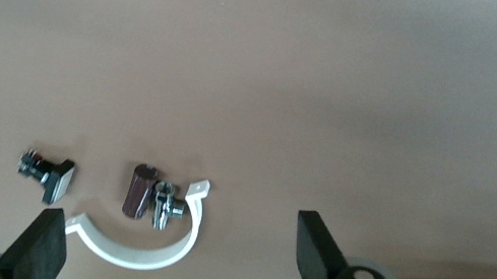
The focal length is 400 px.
What is the projected distance from the fingertips to the white curved clip along the approach direction?
[A] 32.9 cm
[B] 67.2 cm
[C] 137.1 cm
A
Determine, in the wrist camera frame, whether the TCP must shift up or down to point straight at the white curved clip.
[A] up
[B] down
B
Checking alignment with the white curved clip: does the arm go left or right?
[A] right
[B] left
B
